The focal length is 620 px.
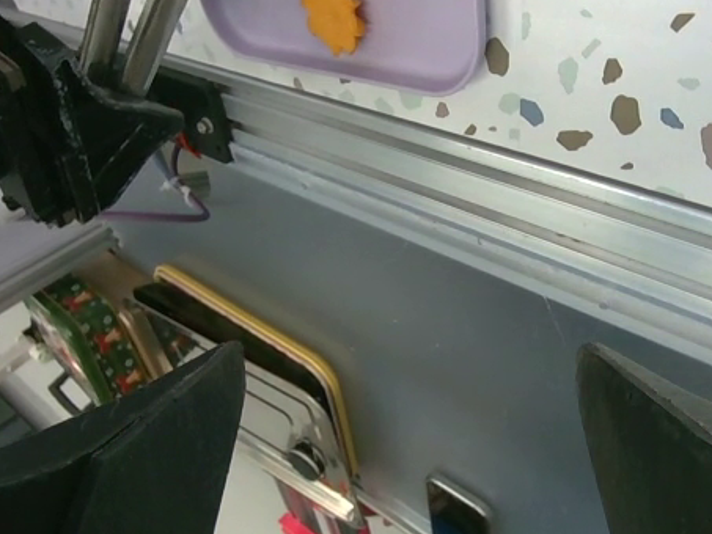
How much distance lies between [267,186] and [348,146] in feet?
0.394

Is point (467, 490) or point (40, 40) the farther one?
point (467, 490)

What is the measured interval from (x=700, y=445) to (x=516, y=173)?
266 mm

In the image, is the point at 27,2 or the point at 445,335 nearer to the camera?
the point at 445,335

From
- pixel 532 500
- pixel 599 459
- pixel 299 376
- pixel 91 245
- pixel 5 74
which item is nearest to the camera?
pixel 599 459

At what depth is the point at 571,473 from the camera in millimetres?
449

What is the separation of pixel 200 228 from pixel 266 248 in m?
0.112

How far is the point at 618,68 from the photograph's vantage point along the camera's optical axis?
0.262 metres

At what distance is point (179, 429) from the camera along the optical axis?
0.112 meters

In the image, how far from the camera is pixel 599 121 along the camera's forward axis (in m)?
0.282

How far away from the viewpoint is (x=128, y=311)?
81.4 cm

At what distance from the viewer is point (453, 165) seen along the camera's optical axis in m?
0.362

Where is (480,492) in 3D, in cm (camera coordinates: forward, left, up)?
(56.6, -11.6, -21.2)

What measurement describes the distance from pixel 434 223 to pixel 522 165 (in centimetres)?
8.7

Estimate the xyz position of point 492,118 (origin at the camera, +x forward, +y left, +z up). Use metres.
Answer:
(0.326, -0.073, 0.079)

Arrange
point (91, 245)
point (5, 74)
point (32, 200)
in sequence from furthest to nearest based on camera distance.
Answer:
point (91, 245) > point (32, 200) > point (5, 74)

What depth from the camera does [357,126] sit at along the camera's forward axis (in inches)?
15.85

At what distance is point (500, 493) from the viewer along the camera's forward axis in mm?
541

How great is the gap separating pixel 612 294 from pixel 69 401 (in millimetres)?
2279

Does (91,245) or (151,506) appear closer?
(151,506)

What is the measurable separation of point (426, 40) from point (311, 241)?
0.232 metres

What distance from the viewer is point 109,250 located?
34.89 inches

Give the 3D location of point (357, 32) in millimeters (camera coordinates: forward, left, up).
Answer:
(337, -1, 127)
